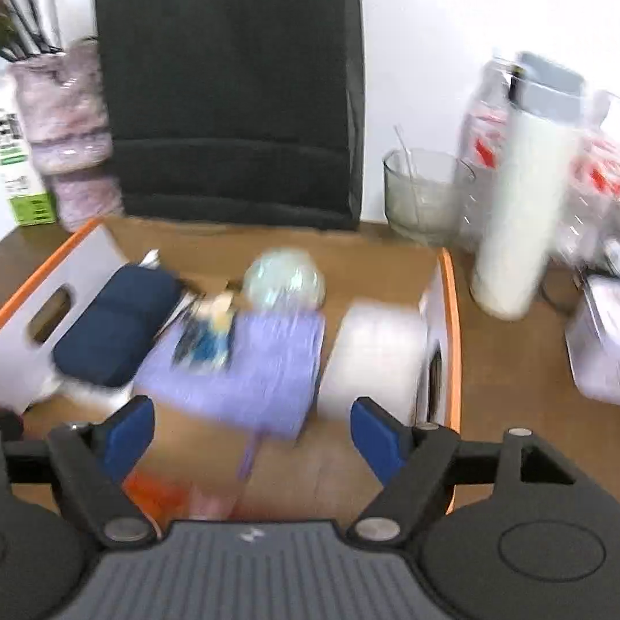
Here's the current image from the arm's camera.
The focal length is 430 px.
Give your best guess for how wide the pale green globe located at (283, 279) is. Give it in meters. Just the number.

0.063

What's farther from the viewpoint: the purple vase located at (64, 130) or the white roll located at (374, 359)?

purple vase

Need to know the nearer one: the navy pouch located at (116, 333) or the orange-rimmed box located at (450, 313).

orange-rimmed box

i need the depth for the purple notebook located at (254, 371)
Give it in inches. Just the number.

11.6

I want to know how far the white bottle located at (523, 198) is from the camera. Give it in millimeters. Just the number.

271

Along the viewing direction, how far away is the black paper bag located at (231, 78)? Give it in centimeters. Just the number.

32.6

